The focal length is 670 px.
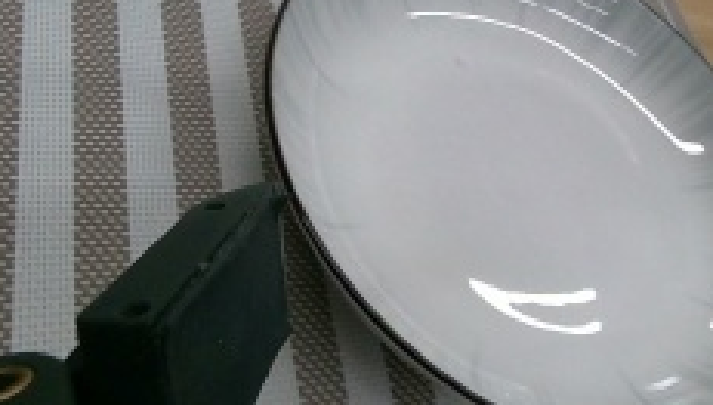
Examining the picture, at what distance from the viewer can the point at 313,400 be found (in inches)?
6.52

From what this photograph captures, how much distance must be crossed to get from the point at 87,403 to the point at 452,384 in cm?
8.6

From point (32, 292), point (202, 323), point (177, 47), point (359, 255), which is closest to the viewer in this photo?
point (202, 323)

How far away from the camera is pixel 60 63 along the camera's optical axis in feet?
0.624

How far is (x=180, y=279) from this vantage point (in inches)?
2.93

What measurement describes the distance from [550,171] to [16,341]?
0.513ft

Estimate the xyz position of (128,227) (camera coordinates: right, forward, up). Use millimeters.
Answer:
(-54, 174, -6)

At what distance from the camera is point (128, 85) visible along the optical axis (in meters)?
0.193

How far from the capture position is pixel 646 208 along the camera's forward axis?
0.732 feet

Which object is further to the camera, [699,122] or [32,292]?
[699,122]

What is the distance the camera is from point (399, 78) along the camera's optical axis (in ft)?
0.720

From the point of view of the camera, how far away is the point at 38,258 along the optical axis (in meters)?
0.164

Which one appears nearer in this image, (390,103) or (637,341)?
(637,341)

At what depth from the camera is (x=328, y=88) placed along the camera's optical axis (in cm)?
20.0

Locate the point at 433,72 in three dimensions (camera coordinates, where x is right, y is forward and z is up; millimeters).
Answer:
(26, 224, 44)

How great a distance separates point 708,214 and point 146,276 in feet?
0.680

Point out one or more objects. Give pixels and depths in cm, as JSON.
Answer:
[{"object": "plate", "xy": [513, 187], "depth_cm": 21.4}]

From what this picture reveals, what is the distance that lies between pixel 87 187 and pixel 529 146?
0.436ft
